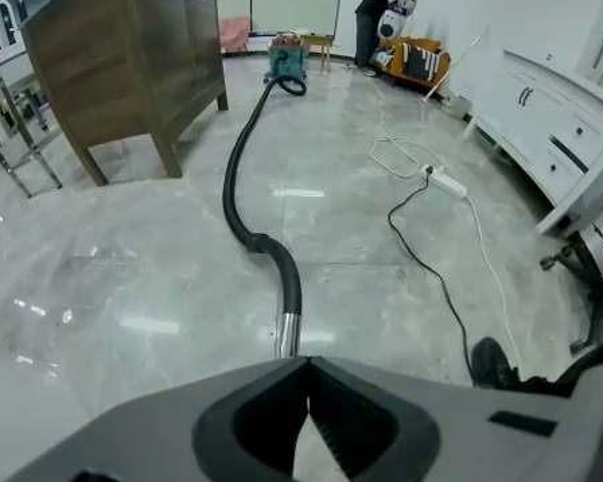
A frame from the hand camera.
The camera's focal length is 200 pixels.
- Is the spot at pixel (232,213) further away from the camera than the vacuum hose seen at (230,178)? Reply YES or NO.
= NO
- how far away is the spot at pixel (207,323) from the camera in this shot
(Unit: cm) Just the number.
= 39.3
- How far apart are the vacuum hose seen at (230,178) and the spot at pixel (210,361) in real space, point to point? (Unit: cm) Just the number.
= 54.6
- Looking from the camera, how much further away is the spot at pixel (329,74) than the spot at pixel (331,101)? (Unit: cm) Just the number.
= 79.0
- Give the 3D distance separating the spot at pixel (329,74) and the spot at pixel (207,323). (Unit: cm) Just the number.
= 287.8
